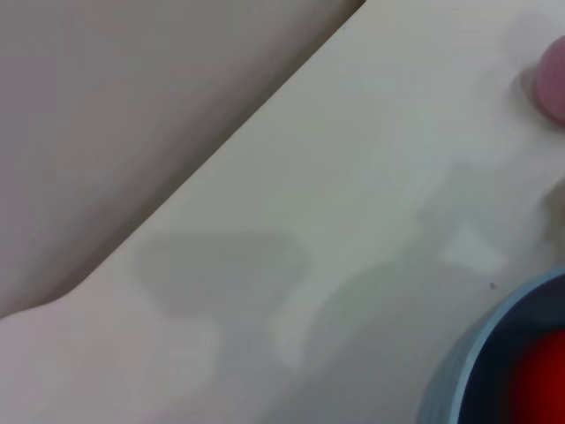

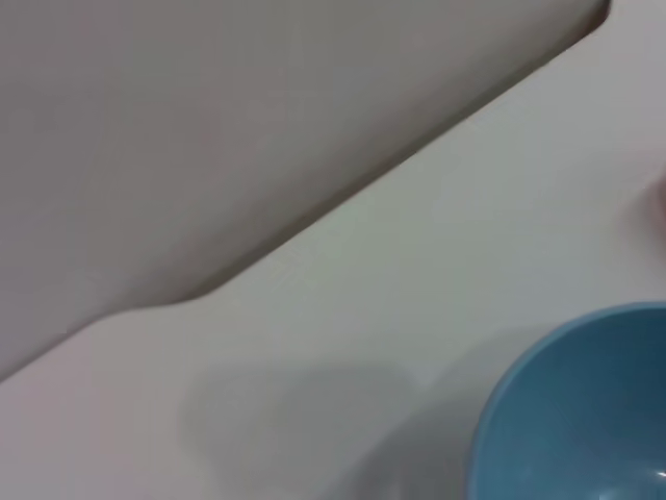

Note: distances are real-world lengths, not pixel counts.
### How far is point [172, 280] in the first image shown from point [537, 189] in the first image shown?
approx. 24.1 cm

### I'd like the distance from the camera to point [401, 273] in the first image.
approx. 33.4 cm

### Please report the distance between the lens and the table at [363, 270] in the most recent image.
approx. 32.7 cm

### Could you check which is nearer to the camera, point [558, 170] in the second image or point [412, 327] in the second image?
point [412, 327] in the second image

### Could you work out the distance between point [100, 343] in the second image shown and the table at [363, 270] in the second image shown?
approx. 13.6 cm

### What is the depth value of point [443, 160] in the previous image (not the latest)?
approx. 36.3 cm

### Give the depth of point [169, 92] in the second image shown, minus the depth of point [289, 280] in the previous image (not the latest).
-7.5 cm

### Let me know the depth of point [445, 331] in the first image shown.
approx. 31.8 cm

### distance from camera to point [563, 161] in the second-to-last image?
approx. 35.6 cm

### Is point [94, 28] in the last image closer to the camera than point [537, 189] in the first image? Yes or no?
yes

